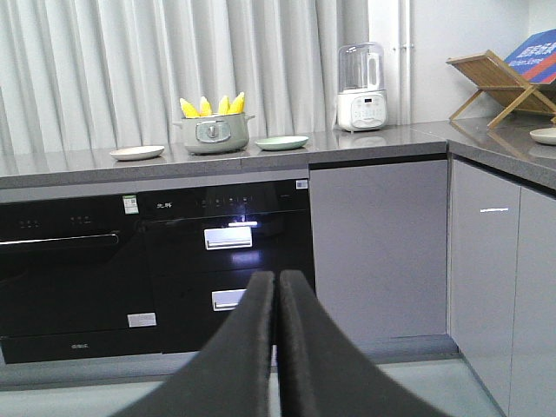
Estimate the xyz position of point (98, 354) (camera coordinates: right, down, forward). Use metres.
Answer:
(-0.675, 0.597, 1.627)

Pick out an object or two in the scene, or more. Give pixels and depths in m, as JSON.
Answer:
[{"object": "white blender", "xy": [360, 89], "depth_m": 1.873}, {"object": "wooden rack", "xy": [499, 83], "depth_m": 1.694}, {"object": "pot", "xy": [213, 134], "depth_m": 1.593}]

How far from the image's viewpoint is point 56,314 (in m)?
1.57

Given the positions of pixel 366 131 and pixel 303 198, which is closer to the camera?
pixel 303 198

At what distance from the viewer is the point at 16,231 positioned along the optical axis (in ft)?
4.92

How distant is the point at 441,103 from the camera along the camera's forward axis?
2042 millimetres

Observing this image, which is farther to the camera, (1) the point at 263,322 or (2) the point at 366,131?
(2) the point at 366,131

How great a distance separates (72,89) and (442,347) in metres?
1.95

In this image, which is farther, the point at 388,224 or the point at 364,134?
the point at 364,134

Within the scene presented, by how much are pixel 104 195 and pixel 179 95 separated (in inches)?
29.69

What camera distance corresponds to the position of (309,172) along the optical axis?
144.4 cm

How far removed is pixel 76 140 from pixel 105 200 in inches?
30.67

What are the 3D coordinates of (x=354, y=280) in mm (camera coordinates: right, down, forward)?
(269, 305, 1540)

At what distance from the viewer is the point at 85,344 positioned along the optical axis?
161.4cm

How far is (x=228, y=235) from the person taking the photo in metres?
1.50

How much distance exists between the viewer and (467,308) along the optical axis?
1422mm

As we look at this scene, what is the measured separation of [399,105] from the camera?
6.665 feet

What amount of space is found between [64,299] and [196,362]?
1.70 m
